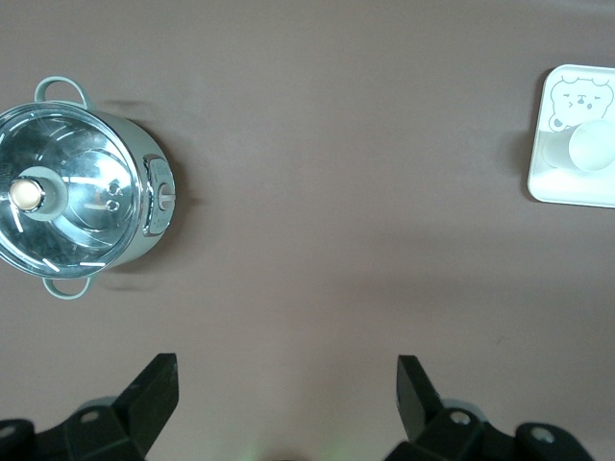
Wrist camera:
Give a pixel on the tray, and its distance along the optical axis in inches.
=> (553,183), 24.3 inches
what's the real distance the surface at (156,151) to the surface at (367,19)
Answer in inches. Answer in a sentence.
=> The Euclidean distance from the surface at (156,151) to the surface at (367,19) measures 15.6 inches.
